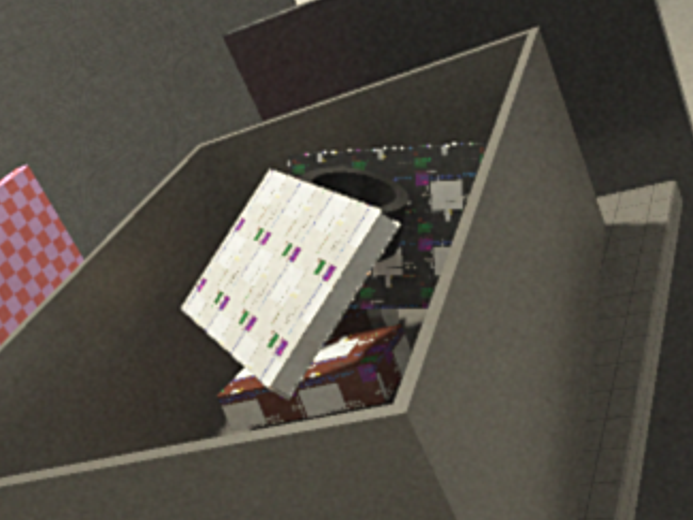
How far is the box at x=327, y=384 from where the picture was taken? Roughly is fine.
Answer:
roughly 34 inches
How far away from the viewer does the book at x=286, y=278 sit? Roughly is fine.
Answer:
roughly 28 inches
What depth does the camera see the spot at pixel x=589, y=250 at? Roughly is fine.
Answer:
roughly 36 inches
